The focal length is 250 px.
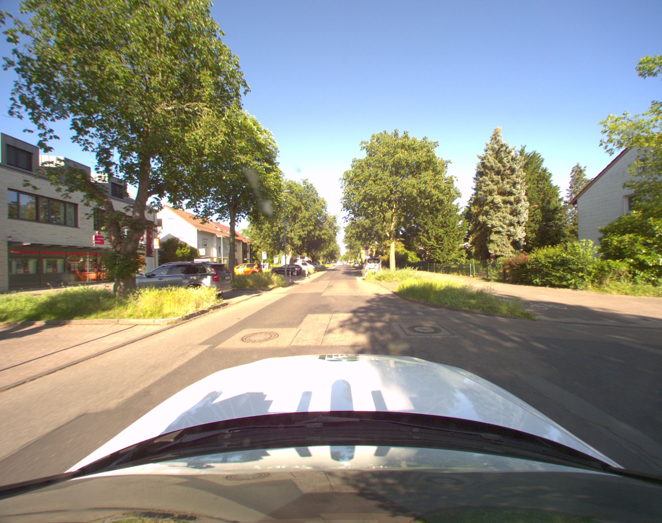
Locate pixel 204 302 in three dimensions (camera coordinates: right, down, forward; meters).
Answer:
(-4.56, 1.47, 8.63)

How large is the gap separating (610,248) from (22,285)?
103 feet

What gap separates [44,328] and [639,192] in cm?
2191

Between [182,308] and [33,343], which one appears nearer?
[33,343]

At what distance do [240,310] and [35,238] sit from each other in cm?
1847

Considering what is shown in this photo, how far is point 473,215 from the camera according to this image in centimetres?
3141

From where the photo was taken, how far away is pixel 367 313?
7.24 meters

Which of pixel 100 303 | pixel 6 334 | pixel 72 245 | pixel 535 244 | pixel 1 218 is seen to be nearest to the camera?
pixel 6 334

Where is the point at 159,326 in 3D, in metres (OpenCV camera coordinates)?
(-4.69, 1.75, 6.60)

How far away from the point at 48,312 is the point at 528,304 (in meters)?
14.6

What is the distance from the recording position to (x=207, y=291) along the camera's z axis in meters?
9.41

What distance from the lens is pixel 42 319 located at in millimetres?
6979

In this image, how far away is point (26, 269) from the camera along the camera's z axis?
15891mm

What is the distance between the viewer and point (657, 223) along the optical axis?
879 cm

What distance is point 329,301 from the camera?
9712mm

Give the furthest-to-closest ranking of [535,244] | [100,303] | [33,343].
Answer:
[535,244], [100,303], [33,343]

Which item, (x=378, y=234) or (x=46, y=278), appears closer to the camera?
(x=46, y=278)

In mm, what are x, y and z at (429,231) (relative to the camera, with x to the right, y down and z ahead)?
(9636, -2843, 25311)

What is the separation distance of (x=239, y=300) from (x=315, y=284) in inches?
294

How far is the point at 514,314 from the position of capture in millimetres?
6910

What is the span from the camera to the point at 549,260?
1088cm

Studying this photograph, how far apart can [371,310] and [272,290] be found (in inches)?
363
